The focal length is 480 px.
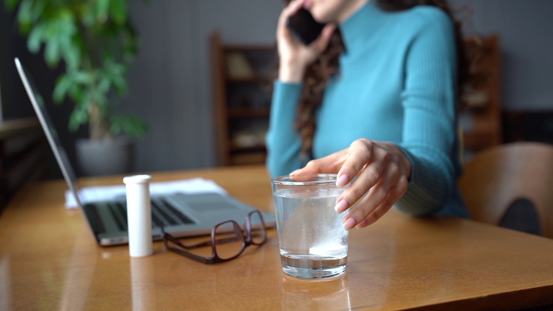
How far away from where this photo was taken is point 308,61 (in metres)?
1.38

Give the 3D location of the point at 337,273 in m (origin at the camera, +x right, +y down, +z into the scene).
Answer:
(0.07, 0.13, 0.54)

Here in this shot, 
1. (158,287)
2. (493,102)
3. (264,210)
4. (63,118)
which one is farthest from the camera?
(493,102)

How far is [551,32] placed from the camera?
567 cm

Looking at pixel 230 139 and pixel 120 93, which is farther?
pixel 230 139

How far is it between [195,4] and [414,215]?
407 cm

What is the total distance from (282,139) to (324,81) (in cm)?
21

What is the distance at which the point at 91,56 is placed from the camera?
3.15 meters

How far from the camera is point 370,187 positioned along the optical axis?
1.74 ft

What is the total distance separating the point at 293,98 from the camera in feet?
4.46

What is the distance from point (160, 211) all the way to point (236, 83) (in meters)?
3.82

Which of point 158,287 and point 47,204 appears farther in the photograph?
point 47,204

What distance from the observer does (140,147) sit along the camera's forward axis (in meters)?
4.48

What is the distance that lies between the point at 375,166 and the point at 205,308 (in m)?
0.24

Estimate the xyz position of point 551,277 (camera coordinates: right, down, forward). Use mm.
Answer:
(294, 131, 515)

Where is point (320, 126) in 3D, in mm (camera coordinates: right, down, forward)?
(127, -84, 1393)

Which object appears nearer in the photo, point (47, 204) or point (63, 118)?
point (47, 204)

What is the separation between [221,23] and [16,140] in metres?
2.81

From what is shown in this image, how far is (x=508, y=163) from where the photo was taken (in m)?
1.13

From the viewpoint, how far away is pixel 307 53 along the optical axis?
1.37m

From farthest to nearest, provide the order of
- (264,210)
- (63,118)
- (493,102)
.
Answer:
1. (493,102)
2. (63,118)
3. (264,210)

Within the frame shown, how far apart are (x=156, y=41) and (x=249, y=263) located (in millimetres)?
4094

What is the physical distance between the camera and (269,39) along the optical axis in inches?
186
